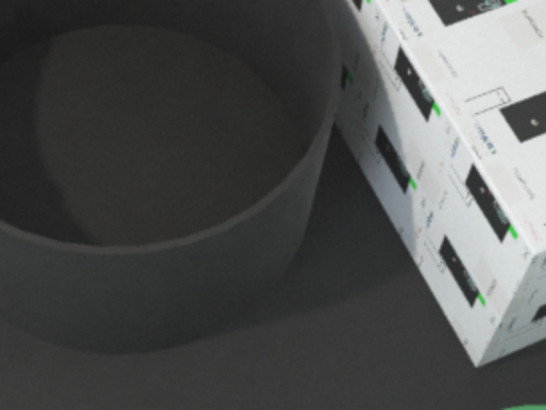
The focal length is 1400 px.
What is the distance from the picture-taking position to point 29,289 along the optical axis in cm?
52.5

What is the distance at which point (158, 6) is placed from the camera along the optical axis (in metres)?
0.63

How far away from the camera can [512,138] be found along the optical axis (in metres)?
0.51

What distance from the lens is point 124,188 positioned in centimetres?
60.2

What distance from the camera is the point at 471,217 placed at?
52.6 cm
